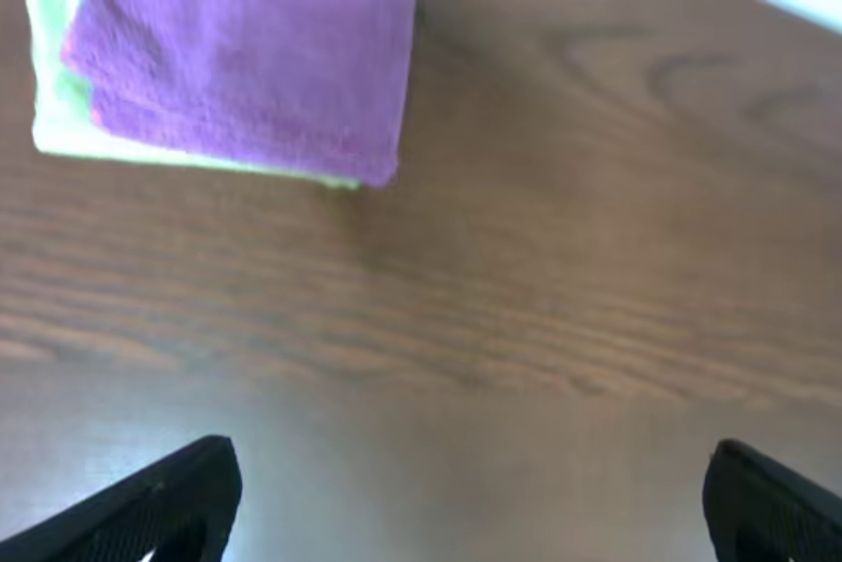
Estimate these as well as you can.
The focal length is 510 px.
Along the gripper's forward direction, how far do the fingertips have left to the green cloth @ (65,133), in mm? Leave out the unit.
174

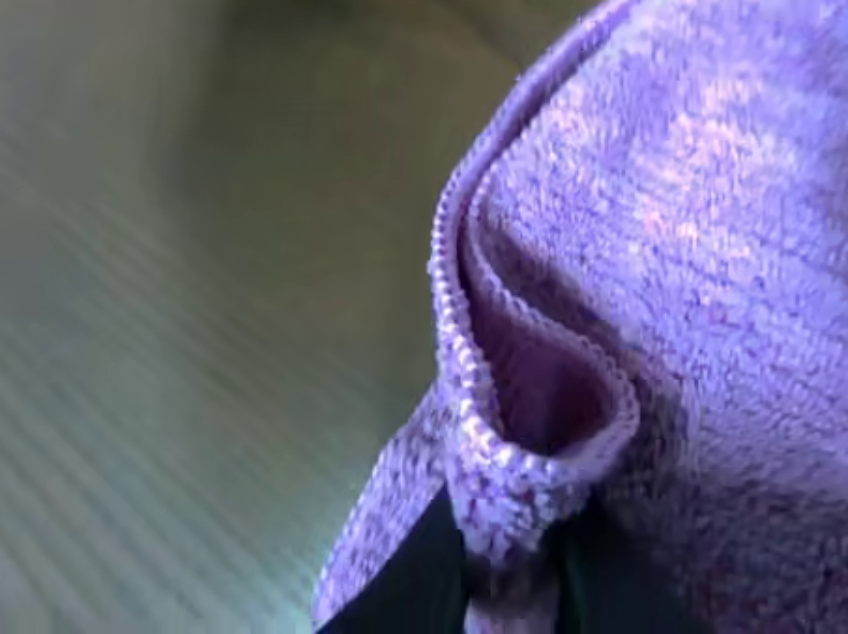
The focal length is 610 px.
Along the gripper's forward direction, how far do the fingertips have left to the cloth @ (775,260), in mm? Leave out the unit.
44

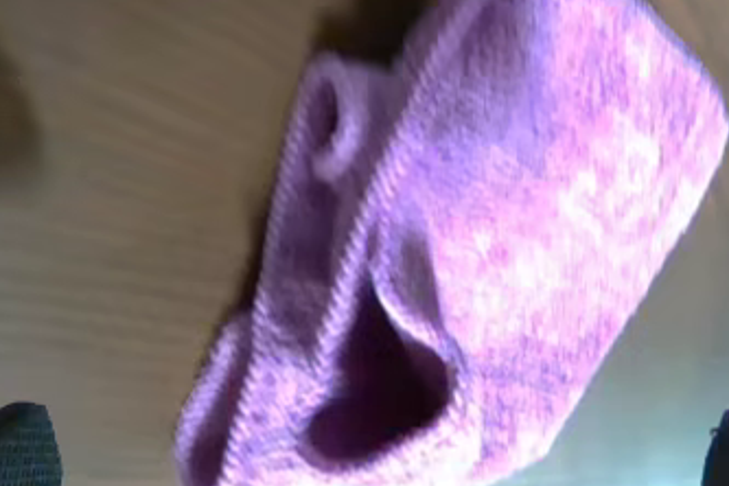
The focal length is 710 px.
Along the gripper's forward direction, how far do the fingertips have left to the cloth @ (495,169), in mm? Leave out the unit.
67

